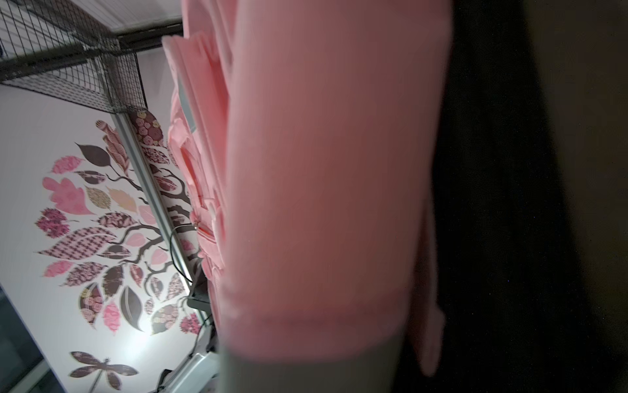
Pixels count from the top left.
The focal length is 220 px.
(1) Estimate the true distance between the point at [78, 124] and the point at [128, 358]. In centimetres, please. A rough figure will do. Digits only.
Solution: 74
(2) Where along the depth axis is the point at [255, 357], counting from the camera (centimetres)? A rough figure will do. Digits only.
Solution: 6
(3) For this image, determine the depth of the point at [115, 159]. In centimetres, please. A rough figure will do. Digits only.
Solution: 65
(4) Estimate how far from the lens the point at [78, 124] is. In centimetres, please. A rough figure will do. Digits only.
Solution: 61
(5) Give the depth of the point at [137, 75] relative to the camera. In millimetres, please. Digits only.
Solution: 582
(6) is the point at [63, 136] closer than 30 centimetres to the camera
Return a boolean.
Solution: False
